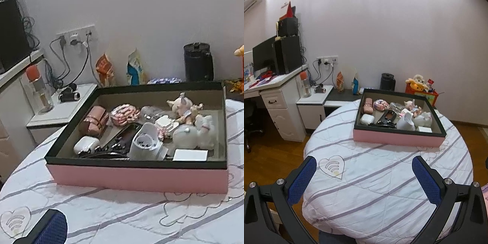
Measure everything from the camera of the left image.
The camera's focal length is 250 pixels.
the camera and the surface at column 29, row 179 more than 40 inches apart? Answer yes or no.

no

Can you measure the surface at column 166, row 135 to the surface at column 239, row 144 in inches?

roughly 5.0 inches

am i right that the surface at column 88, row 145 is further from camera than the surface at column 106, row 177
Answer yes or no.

yes

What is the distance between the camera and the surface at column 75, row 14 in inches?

roughly 49.8 inches

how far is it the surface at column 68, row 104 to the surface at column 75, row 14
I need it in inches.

roughly 19.8 inches

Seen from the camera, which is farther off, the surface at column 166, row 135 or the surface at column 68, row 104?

the surface at column 68, row 104

